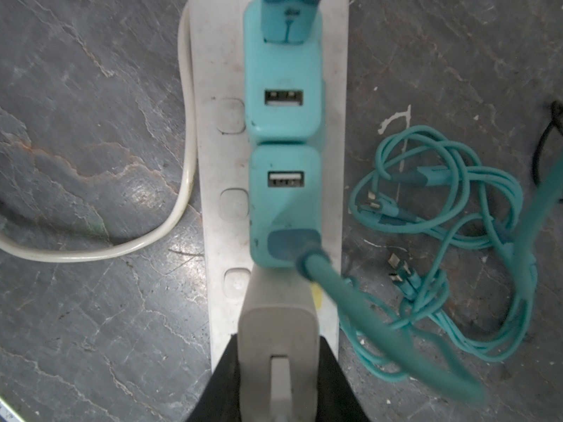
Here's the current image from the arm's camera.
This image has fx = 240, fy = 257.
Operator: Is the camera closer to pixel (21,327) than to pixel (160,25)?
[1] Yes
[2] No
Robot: [2] No
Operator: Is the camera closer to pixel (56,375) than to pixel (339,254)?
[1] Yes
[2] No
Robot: [2] No
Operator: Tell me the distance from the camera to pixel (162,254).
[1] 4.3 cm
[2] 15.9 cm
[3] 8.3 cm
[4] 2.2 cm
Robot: [2] 15.9 cm
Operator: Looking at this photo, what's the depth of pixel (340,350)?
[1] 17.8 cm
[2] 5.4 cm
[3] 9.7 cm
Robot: [1] 17.8 cm
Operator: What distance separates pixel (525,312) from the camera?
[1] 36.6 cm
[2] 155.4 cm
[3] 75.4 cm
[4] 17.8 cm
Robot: [4] 17.8 cm
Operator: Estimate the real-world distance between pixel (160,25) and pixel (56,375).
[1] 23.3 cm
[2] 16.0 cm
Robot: [1] 23.3 cm
